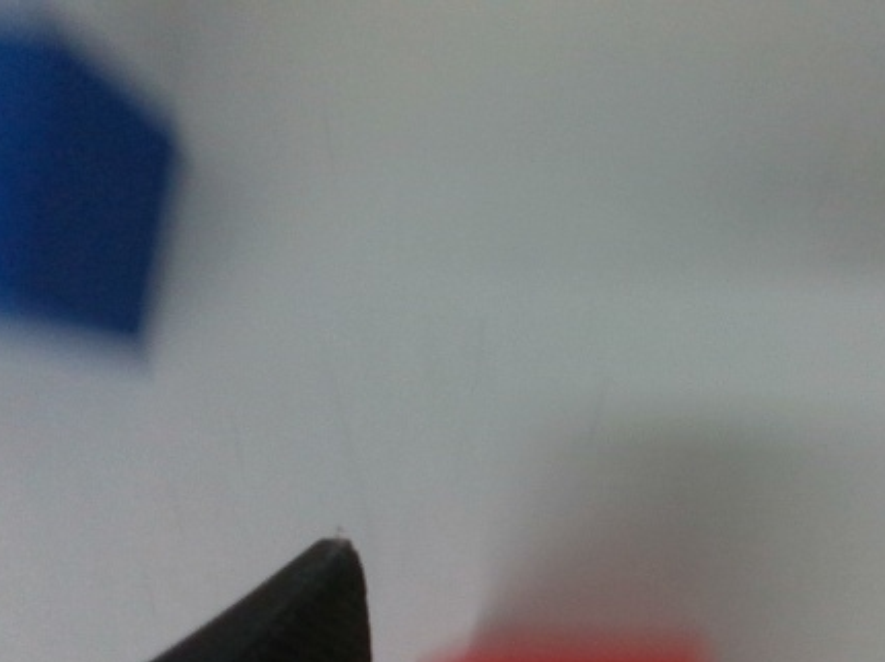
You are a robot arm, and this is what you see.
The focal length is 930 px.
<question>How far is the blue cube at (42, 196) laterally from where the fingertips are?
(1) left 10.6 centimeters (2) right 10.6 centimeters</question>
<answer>(1) left 10.6 centimeters</answer>
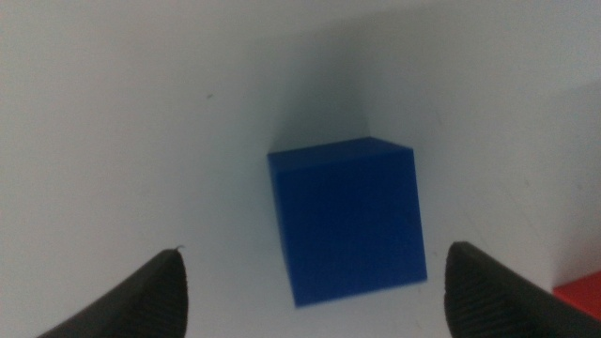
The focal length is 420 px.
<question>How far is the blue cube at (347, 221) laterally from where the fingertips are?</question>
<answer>right 1.2 centimeters</answer>
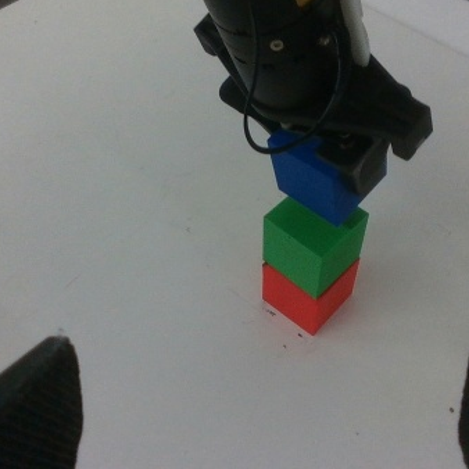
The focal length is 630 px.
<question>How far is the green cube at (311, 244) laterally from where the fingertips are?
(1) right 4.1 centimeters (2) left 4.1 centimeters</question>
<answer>(1) right 4.1 centimeters</answer>
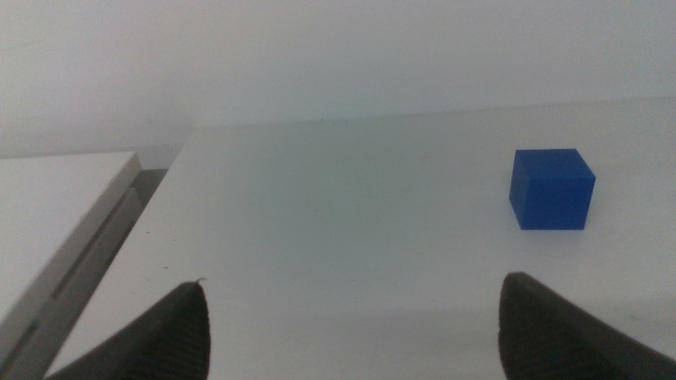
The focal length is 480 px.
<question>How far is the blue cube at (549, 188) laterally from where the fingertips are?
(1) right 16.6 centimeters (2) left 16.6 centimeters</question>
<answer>(1) right 16.6 centimeters</answer>
